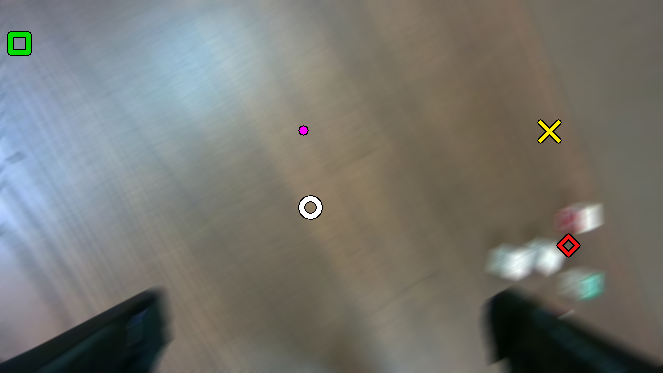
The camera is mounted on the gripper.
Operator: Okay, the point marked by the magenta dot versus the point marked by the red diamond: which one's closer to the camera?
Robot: The point marked by the magenta dot
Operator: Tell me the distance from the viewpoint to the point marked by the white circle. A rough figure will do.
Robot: 14 inches
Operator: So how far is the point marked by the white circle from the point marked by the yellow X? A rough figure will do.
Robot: 14 inches
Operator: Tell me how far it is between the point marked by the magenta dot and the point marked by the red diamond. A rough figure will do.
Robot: 16 inches
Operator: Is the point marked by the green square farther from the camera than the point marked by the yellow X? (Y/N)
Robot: N
